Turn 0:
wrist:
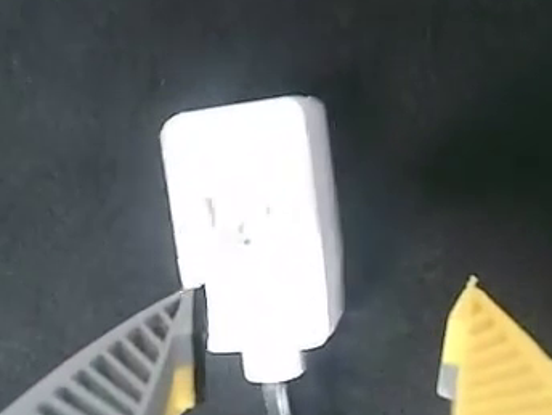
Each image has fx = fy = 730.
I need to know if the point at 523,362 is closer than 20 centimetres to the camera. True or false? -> True.
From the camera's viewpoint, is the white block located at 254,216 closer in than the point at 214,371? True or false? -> True.
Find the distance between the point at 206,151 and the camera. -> It's roughly 14.6 centimetres from the lens.
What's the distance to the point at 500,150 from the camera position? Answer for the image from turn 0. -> Roughly 15.0 centimetres.
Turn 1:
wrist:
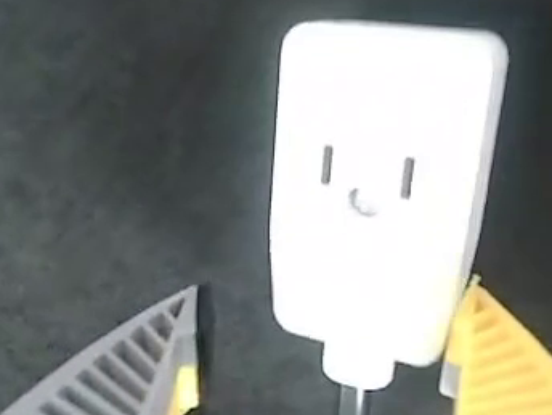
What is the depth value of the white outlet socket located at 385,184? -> Approximately 11.0 centimetres.
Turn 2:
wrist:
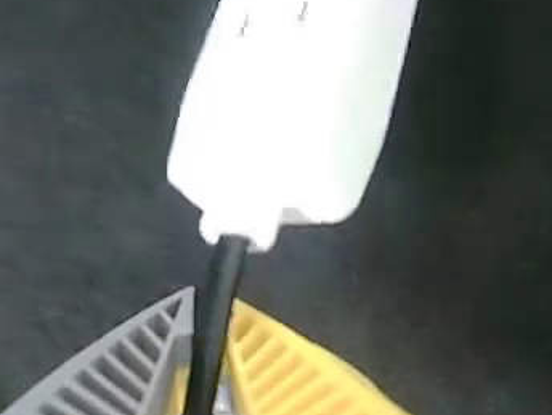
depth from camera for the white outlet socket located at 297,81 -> Maybe 11.1 centimetres.
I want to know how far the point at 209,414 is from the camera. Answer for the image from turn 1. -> Approximately 14.7 centimetres.
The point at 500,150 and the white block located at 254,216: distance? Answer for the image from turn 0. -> It's about 5.1 centimetres.
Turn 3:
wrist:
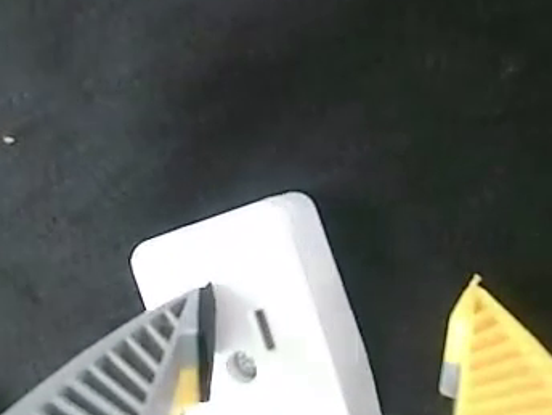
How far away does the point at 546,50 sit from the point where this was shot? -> Approximately 12.6 centimetres.
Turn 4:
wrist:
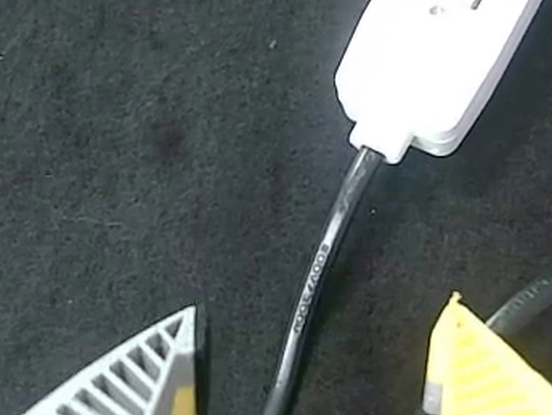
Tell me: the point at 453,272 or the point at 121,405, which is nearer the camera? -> That would be the point at 121,405.
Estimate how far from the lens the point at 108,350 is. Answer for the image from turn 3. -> 10.6 centimetres.
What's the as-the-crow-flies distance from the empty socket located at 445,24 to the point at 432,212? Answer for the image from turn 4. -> Somewhere around 3.9 centimetres.
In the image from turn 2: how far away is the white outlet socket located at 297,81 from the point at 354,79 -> Around 0.8 centimetres.
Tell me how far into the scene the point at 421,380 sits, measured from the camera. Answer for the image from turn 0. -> 16.2 centimetres.
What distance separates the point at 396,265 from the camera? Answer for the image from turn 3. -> 13.4 centimetres or so.
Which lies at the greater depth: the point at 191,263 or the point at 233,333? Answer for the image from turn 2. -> The point at 191,263 is deeper.
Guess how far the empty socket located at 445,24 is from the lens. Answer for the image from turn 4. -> 15.1 centimetres, roughly.
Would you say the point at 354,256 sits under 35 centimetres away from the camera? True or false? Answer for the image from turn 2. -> True.
